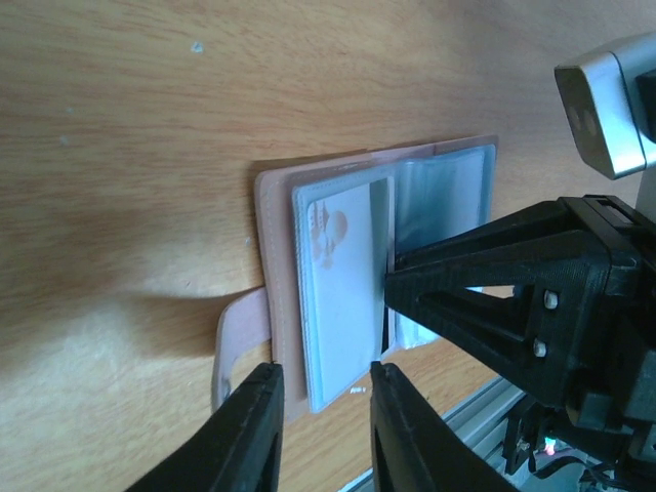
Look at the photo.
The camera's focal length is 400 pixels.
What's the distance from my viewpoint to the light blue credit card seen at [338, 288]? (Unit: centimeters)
15.9 centimeters.
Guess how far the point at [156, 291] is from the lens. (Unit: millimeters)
120 millimeters.
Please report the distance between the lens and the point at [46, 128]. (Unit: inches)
3.7 inches.
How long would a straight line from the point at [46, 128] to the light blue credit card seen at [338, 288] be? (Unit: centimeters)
10.7 centimeters.
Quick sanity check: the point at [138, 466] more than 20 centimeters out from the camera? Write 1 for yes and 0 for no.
0
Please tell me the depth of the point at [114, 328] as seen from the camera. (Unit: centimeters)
11.4 centimeters.
